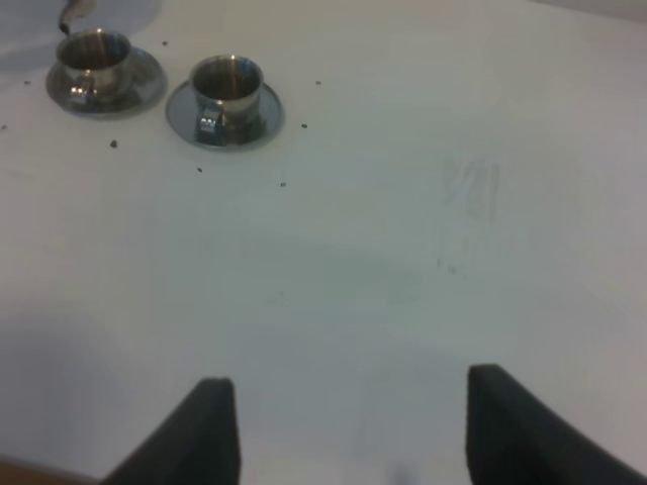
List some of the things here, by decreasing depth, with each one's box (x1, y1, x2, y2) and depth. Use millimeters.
1. metal saucer: [47, 48, 167, 118]; 558 mm
2. metal saucer: [166, 81, 283, 150]; 542 mm
3. stainless steel cup: [190, 56, 264, 133]; 542 mm
4. stainless steel cup: [57, 29, 131, 104]; 540 mm

